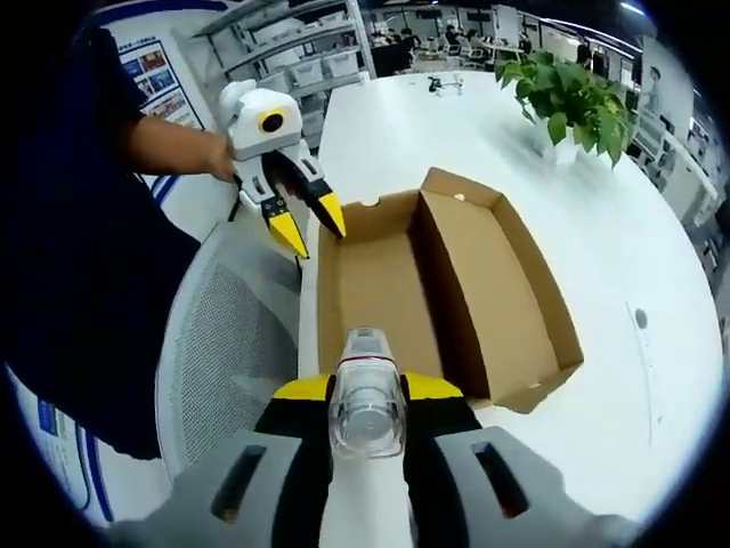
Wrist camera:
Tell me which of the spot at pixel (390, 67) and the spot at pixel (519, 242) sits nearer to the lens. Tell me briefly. The spot at pixel (519, 242) is closer to the camera.
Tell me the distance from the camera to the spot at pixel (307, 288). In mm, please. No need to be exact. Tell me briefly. Roughly 389 millimeters from the viewpoint.
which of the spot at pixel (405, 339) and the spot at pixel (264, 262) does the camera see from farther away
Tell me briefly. It's the spot at pixel (264, 262).
